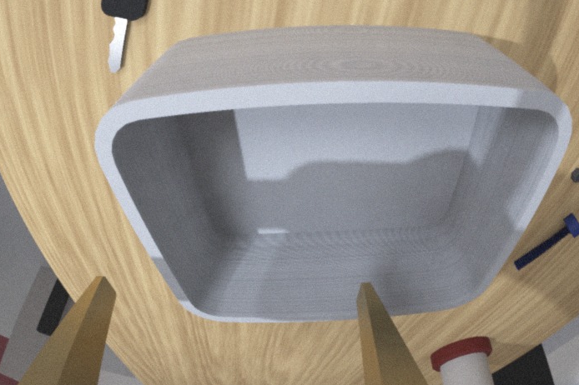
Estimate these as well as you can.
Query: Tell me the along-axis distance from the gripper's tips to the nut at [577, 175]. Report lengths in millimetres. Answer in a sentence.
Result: Ignoring sideways offset, the nut at [577, 175] is ahead of the fingertips along the tool axis by 62 mm.
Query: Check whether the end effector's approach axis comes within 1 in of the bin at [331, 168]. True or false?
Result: False
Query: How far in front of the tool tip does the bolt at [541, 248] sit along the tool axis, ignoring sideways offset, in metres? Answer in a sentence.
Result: The approach-axis offset between the TCP and the bolt at [541, 248] is 0.058 m.
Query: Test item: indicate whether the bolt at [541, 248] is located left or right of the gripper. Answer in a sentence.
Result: To line up with the bolt at [541, 248], the gripper must shift right.
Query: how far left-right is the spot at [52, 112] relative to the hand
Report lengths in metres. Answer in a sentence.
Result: The lateral shift required before the jaws line up with the spot at [52, 112] is 0.108 m left.
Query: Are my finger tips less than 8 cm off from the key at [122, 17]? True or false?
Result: False
